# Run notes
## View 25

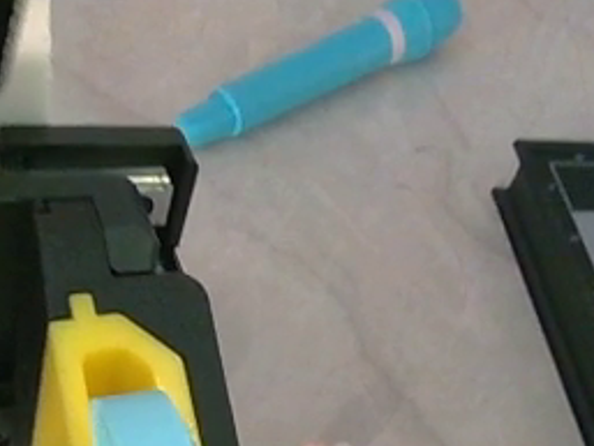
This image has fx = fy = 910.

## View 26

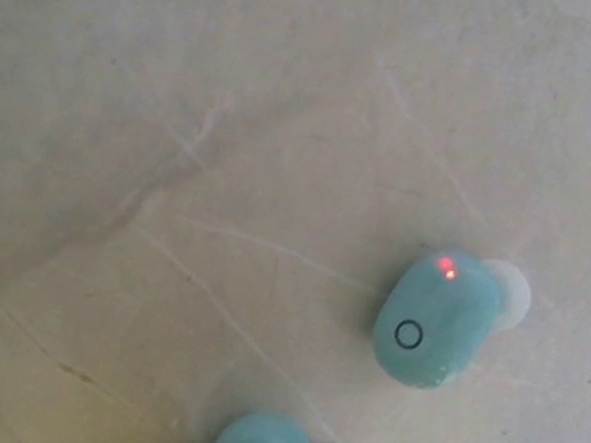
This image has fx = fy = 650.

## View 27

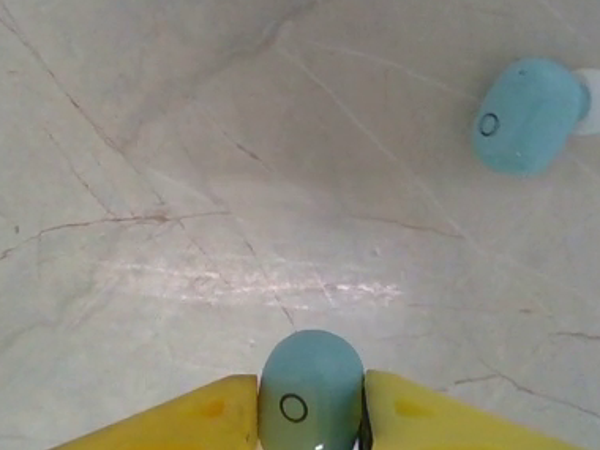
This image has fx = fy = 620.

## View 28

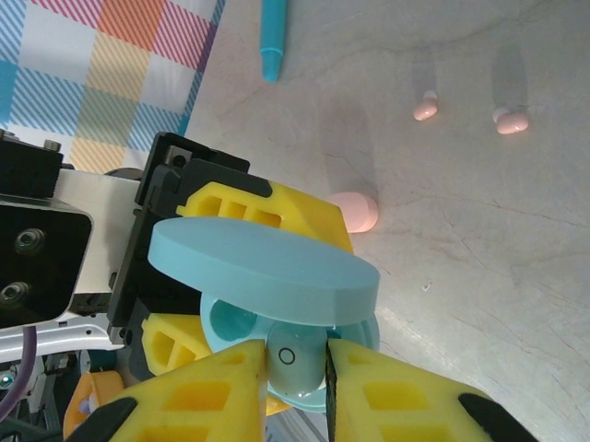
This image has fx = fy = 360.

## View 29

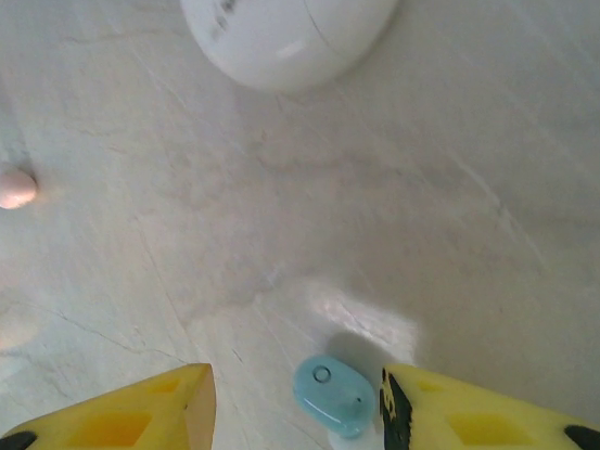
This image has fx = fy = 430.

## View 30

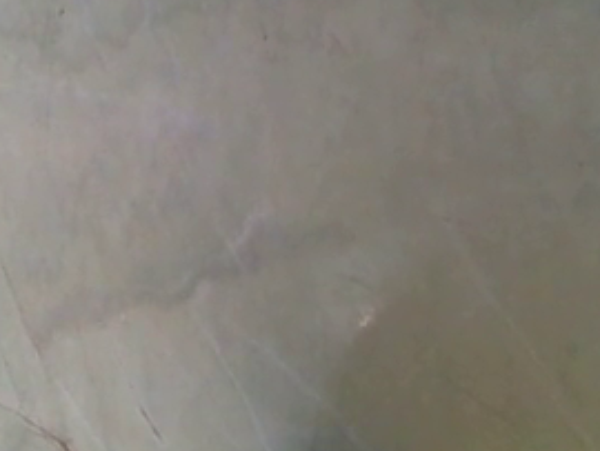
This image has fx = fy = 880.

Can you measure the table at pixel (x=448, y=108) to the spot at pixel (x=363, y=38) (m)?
0.011

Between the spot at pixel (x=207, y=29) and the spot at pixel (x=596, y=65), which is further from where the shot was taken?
spot at pixel (x=207, y=29)

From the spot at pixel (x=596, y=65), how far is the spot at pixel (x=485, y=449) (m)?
0.039

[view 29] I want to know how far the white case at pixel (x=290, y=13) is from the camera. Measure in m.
0.074

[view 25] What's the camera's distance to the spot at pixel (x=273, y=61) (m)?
0.600

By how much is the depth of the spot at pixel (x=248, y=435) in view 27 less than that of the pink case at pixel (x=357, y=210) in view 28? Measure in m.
0.279

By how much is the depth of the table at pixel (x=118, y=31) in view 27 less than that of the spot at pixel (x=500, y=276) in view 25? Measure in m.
0.430

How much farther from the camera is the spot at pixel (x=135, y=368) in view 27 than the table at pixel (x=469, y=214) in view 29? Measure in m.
0.060

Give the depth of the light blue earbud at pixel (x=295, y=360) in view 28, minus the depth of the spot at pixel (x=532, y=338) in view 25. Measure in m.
-0.429

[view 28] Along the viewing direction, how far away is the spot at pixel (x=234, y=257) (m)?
0.074

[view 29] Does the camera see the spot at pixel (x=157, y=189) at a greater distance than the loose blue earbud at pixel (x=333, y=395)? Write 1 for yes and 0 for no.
1

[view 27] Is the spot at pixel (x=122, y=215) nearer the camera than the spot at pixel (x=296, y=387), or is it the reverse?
spot at pixel (x=296, y=387)

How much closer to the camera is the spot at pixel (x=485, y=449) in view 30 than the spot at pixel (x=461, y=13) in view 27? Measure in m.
0.023

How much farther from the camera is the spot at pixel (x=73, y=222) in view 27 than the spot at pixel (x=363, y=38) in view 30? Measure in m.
0.047

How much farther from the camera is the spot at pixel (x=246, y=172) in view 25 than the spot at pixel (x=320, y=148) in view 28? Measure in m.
0.139

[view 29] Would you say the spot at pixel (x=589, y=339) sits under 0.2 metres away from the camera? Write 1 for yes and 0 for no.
1

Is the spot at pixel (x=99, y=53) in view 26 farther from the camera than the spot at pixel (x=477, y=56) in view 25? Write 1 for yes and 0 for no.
0

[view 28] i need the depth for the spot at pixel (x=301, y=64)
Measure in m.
0.460

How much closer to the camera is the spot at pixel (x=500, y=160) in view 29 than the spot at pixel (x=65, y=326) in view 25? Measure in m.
0.050

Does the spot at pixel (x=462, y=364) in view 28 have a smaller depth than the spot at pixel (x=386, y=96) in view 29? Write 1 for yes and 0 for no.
0

